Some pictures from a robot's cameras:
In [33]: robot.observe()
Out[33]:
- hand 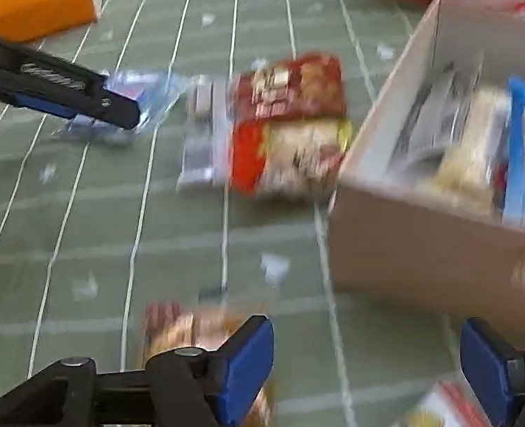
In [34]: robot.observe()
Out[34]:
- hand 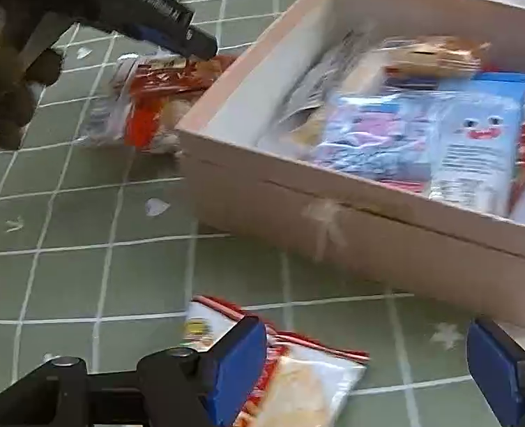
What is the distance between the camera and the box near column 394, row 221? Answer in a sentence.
The distance from the camera to the box near column 394, row 221 is 21.5 centimeters.

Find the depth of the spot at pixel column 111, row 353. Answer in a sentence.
From where the picture was taken, the spot at pixel column 111, row 353 is about 24.9 centimeters away.

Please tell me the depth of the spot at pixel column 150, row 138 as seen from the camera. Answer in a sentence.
The distance between the camera and the spot at pixel column 150, row 138 comes out to 32.9 centimeters.

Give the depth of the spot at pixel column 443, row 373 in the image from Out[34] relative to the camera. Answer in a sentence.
Along the camera's viewing axis, the spot at pixel column 443, row 373 in the image from Out[34] is 21.8 centimeters out.

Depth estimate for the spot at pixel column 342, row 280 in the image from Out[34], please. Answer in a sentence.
The spot at pixel column 342, row 280 in the image from Out[34] appears at a camera distance of 25.7 centimeters.

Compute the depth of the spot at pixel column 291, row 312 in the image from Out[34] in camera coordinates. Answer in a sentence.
The spot at pixel column 291, row 312 in the image from Out[34] has a depth from the camera of 25.0 centimeters.

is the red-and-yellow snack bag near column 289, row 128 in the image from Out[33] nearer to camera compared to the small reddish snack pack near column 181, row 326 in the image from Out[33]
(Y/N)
N

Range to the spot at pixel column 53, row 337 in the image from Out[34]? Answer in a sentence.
The photo places the spot at pixel column 53, row 337 in the image from Out[34] at a depth of 25.9 centimeters.

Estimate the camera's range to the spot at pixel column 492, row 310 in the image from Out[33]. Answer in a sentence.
From the lens, the spot at pixel column 492, row 310 in the image from Out[33] is about 20.5 centimeters away.

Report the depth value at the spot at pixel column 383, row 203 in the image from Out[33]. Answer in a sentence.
The depth of the spot at pixel column 383, row 203 in the image from Out[33] is 19.3 centimeters.

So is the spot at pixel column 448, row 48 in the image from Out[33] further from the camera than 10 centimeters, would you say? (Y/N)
Y

